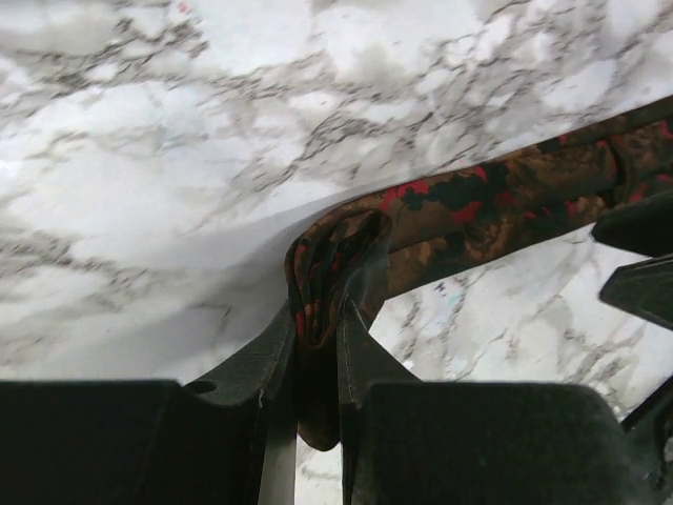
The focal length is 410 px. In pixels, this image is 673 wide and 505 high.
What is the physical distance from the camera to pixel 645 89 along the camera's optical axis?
0.964ft

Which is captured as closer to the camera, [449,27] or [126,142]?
[126,142]

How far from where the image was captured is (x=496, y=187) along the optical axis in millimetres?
221

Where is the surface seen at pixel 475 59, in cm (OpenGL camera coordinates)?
(7.1, 10.4, -21.5)

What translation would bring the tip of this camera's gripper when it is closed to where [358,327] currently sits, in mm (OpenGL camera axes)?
(12, -1, 35)

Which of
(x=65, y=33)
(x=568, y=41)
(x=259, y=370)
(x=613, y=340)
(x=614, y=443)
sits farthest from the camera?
(x=613, y=340)

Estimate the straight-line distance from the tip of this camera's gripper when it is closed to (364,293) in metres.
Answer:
0.02

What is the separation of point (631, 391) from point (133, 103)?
1.431 ft

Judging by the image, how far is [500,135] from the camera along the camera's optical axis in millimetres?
233

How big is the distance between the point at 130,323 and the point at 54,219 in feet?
0.15

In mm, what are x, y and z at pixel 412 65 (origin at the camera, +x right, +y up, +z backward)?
(35, 92, -197)

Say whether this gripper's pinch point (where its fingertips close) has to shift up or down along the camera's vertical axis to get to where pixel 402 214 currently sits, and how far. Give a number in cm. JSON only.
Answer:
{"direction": "up", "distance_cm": 3.9}

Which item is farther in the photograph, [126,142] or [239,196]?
[239,196]

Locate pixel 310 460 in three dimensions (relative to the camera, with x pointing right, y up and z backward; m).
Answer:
(-0.015, -0.103, -0.208)

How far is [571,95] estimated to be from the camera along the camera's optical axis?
25.6cm

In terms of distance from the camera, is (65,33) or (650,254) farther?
(650,254)

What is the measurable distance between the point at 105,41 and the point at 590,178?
0.26m

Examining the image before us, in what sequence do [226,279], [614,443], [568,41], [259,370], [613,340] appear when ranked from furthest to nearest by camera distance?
[613,340] > [568,41] > [226,279] > [259,370] > [614,443]

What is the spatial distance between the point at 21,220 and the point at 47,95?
0.04 meters

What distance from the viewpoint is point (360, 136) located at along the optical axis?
0.623 feet

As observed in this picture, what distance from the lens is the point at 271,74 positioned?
0.17 metres

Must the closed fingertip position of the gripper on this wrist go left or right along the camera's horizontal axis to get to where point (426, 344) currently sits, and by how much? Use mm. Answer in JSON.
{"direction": "right", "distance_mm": 56}

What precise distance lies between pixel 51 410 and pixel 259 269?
146 millimetres

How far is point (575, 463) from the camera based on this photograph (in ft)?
0.10

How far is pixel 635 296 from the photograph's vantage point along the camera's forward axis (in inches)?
5.81

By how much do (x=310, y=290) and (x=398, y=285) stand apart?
0.08m

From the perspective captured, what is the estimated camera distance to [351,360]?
3.55 inches
